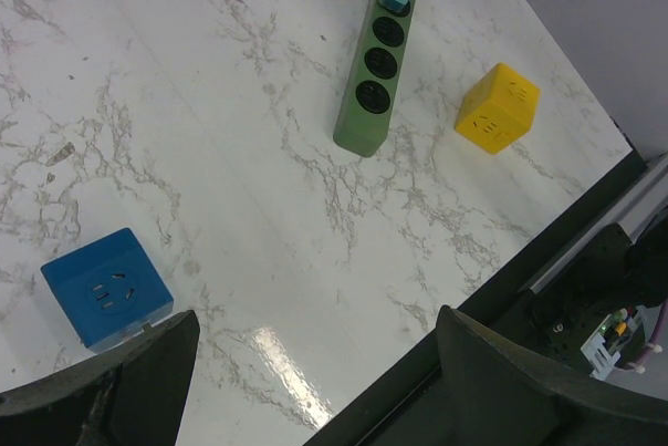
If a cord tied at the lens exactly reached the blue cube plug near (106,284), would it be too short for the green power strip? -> yes
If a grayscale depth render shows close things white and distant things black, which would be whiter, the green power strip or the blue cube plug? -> the blue cube plug
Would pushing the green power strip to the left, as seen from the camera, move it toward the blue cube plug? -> yes
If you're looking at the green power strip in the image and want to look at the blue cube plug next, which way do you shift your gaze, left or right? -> left
